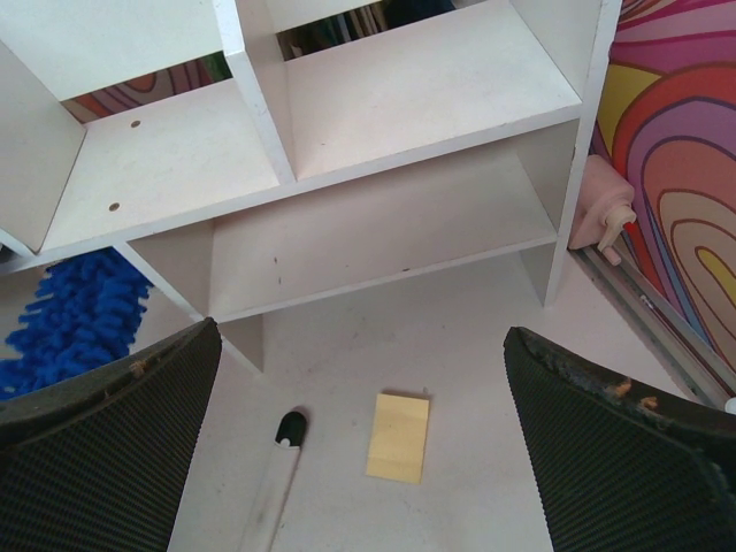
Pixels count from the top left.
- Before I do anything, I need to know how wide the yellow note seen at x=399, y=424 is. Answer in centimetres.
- Just about 5.0 cm.
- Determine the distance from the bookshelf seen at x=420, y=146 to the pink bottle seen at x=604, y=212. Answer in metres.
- They're about 0.275 m apart.
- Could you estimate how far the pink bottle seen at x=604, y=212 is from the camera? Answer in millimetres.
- 460 mm from the camera.
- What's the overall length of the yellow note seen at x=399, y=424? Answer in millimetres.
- It's 74 mm long.
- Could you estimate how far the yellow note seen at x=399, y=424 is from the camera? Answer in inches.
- It's about 17.1 in away.
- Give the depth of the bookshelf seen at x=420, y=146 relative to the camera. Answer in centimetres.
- The bookshelf seen at x=420, y=146 sits about 28.2 cm away.
